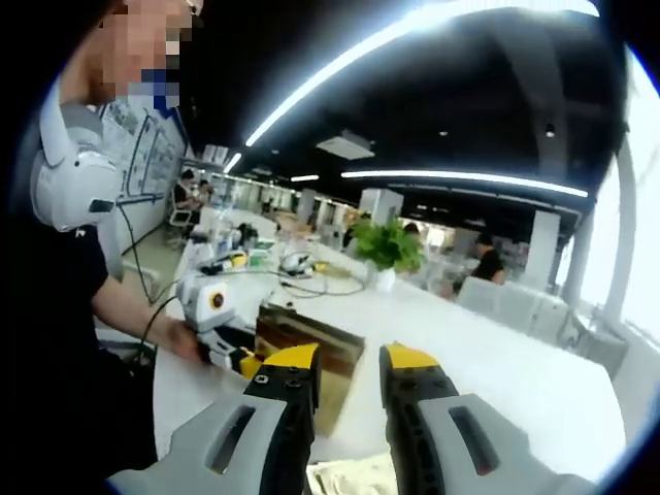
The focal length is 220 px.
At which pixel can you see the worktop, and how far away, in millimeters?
(485, 382), 374 millimeters

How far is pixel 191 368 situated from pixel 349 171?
5.313m

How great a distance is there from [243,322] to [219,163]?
5583 mm

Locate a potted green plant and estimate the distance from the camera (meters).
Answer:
[387, 245], 0.935 meters

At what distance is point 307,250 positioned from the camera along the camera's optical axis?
4.894ft

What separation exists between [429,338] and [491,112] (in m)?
2.846

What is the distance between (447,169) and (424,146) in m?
0.773

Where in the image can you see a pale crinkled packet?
(344, 480)

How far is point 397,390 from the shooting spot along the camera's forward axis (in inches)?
2.78

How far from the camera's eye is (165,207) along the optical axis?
12.376 feet

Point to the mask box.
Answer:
[338,373]

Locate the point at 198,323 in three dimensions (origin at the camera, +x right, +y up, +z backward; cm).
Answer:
(-20.5, -10.4, -23.7)

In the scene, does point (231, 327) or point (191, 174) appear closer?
point (231, 327)

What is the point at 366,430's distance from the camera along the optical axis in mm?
235

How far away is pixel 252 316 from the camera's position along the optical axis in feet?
1.603

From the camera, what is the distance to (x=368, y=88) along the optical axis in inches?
89.49

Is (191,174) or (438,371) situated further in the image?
(191,174)

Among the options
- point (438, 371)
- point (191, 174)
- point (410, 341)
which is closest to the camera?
point (438, 371)

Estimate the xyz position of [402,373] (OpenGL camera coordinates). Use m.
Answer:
(0.024, -0.054, -0.081)

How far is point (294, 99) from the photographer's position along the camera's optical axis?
233.1 cm

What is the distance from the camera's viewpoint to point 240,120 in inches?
137.94
